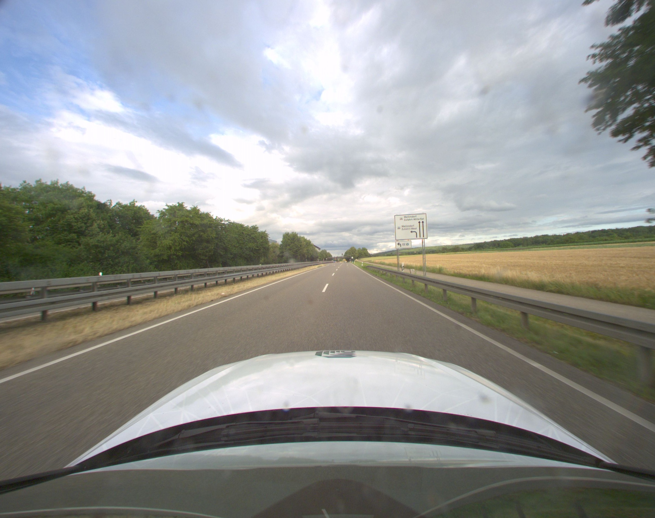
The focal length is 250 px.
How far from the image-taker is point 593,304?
36.3 ft

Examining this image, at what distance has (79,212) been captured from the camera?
1174 inches

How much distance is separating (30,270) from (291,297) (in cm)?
2060

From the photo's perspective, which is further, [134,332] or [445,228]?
[445,228]

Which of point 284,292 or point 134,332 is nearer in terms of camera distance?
point 134,332

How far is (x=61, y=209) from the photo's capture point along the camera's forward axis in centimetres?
3004

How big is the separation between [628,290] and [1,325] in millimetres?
22647

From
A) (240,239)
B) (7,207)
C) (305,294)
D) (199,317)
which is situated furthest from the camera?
(240,239)

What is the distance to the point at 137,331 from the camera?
5.31m

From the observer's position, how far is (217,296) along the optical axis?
10051 mm

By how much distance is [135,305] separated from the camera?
924 cm

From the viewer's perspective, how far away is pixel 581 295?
1295 cm

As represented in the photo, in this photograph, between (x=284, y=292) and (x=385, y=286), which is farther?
(x=385, y=286)

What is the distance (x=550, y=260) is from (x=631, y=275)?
16.6 meters

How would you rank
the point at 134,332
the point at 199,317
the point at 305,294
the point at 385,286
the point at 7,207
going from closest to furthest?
the point at 134,332, the point at 199,317, the point at 305,294, the point at 385,286, the point at 7,207

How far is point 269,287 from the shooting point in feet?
44.5

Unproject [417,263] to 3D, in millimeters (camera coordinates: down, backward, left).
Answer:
(1133, -46725, -16281)

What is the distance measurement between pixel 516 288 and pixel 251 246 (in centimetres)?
4542

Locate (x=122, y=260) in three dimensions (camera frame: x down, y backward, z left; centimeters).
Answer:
(32, -2382, 2032)

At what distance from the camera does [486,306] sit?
8.11 m

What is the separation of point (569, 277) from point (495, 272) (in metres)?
5.45

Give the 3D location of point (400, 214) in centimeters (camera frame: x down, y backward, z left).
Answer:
(-333, -1936, -542)

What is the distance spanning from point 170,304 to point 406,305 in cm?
789
